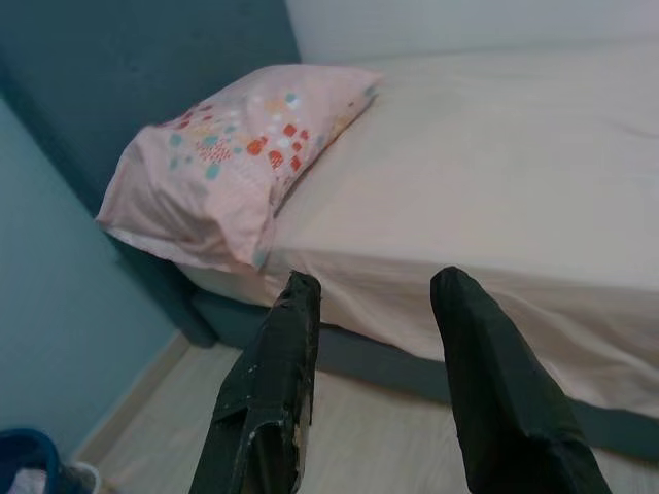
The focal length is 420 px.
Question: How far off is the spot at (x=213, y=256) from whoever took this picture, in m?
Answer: 0.79 m

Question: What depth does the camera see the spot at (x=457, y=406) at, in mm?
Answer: 81 mm

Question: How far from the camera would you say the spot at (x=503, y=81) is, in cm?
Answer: 102 cm

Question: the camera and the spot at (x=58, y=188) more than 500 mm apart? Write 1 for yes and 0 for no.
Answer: 1

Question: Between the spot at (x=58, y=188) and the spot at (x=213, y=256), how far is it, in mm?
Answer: 360 mm

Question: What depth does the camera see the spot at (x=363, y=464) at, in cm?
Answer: 86 cm

